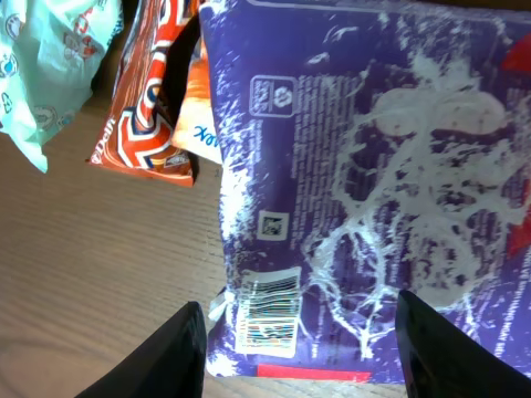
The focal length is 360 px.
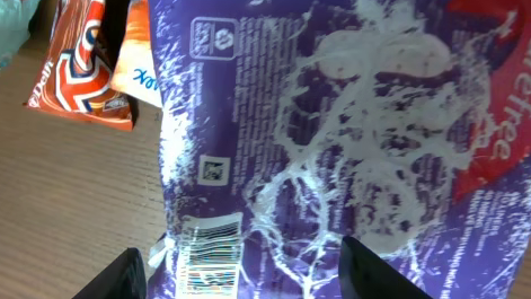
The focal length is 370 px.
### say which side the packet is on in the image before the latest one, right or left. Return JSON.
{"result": "right"}

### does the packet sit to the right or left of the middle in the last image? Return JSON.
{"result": "right"}

